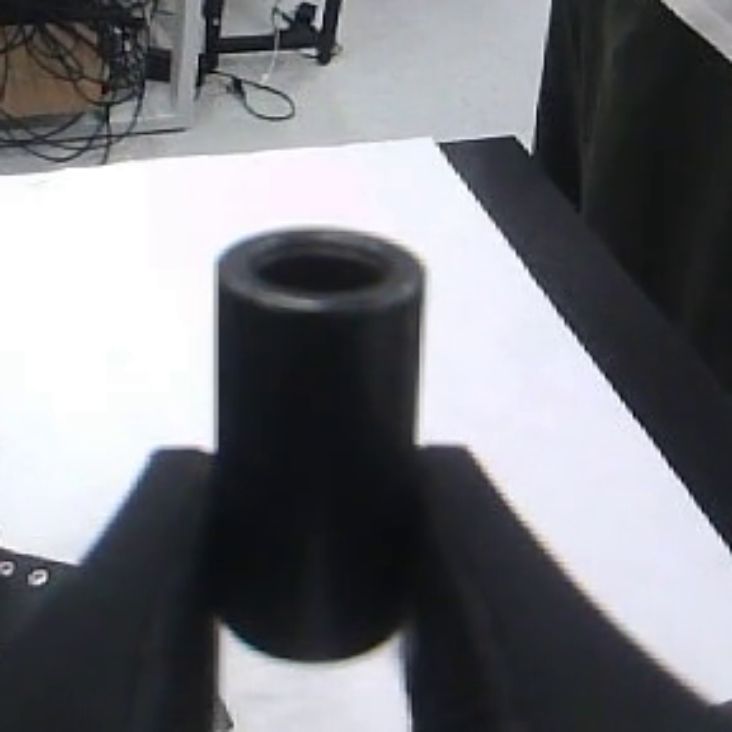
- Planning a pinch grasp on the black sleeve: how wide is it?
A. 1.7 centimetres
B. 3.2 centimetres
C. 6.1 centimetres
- A.
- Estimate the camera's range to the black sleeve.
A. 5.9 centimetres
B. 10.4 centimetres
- B.
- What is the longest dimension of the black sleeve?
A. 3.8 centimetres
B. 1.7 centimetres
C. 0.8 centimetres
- A.
